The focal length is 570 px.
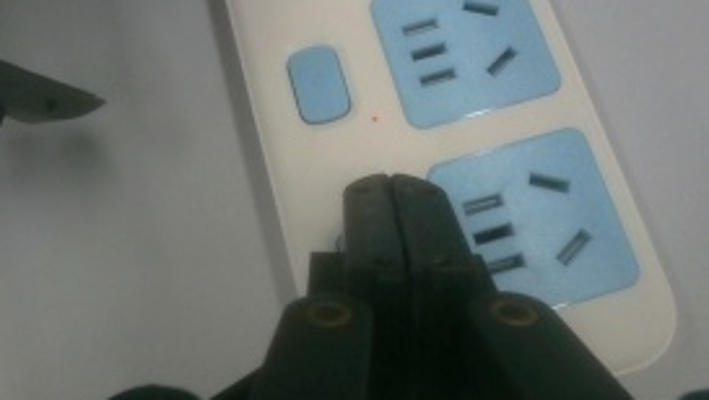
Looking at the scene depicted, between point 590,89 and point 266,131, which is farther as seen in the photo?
point 590,89

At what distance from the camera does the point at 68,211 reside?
150 mm

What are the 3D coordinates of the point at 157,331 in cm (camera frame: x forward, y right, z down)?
(14.2, -5.0, 3.3)

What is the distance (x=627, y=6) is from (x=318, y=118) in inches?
3.92

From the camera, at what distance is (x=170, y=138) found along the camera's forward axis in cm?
15.4

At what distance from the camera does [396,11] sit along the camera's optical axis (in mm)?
127

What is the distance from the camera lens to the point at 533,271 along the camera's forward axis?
4.46 inches

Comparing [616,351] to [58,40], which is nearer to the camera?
[616,351]

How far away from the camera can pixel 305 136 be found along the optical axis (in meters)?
0.122

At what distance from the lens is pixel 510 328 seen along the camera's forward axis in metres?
0.069

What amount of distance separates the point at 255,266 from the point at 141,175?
0.041 metres

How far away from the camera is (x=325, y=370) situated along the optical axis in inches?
2.43

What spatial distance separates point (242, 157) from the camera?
15.2 centimetres

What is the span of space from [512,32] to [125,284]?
0.113 metres

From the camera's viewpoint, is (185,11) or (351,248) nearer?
(351,248)

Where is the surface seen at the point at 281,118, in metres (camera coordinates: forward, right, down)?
(0.123, -0.016, -0.018)

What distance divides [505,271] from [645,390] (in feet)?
0.179

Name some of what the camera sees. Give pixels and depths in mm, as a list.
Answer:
- power strip [466,68]: 124 mm
